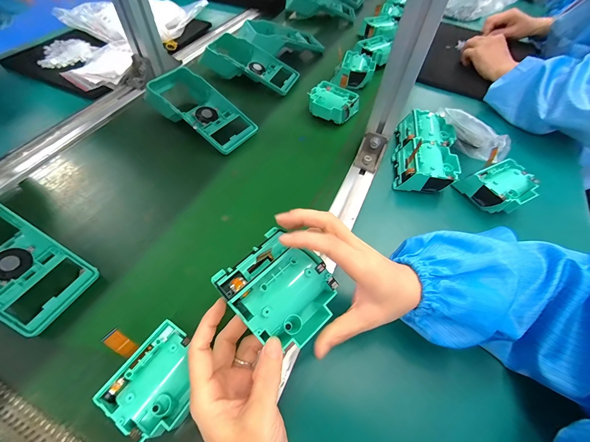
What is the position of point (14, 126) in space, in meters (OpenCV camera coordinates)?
(-0.462, -0.156, 0.456)

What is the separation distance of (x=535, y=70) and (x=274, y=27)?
51.4 centimetres

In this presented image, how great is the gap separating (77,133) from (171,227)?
216 millimetres

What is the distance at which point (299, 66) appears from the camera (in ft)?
2.073

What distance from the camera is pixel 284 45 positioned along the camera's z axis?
60.2 cm

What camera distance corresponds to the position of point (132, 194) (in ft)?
1.392

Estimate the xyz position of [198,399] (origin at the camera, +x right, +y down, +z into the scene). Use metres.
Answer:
(-0.064, 0.118, 0.183)

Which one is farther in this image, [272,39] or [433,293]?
[272,39]

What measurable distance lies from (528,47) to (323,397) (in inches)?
37.00

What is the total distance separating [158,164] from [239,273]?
31.8cm

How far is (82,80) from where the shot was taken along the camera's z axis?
48.6cm

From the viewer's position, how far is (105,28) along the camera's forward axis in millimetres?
572

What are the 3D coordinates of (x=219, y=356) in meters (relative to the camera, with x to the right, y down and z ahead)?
(-0.058, 0.105, 0.214)

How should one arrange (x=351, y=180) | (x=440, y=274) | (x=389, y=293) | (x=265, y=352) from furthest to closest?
(x=351, y=180) > (x=440, y=274) > (x=389, y=293) > (x=265, y=352)

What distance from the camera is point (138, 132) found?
448mm

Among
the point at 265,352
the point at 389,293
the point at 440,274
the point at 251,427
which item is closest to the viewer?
the point at 251,427

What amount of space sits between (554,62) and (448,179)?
289mm

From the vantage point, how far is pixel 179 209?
1.502 feet

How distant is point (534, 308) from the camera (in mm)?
244

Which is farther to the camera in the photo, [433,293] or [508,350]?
[508,350]

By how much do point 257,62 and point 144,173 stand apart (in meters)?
0.314

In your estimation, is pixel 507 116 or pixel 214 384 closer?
pixel 214 384

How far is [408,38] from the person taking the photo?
315 millimetres
